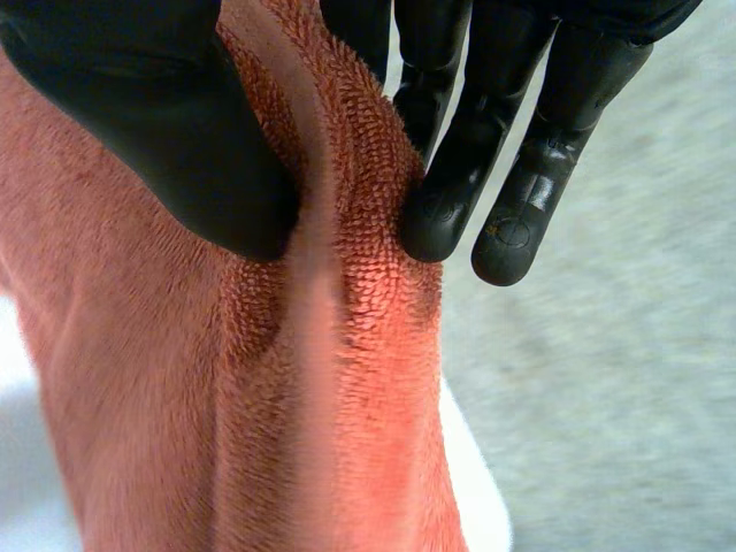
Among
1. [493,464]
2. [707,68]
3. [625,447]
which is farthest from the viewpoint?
[493,464]

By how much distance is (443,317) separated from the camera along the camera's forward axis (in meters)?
0.726

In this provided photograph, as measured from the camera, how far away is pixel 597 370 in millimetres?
626

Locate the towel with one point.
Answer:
(286, 403)

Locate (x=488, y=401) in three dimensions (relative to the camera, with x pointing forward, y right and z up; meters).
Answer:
(0.708, 0.194, -0.203)

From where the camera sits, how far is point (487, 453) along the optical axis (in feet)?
2.358

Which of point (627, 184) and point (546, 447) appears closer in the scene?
point (627, 184)

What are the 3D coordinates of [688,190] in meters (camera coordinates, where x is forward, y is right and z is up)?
(0.551, 0.398, 0.101)

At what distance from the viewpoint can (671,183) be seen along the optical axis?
21.98 inches

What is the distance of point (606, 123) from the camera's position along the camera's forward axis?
58.4 cm

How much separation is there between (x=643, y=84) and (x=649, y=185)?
12.6 centimetres

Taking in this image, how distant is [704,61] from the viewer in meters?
0.529

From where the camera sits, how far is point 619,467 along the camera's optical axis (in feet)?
2.057

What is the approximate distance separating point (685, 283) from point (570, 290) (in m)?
0.134

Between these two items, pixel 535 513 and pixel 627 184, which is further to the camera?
pixel 535 513

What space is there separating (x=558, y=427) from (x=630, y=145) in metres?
0.403

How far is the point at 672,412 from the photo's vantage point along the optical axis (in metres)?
0.588

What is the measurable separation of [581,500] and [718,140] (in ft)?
1.694
